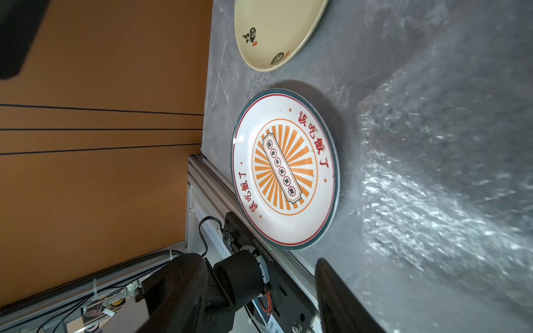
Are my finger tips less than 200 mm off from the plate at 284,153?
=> yes
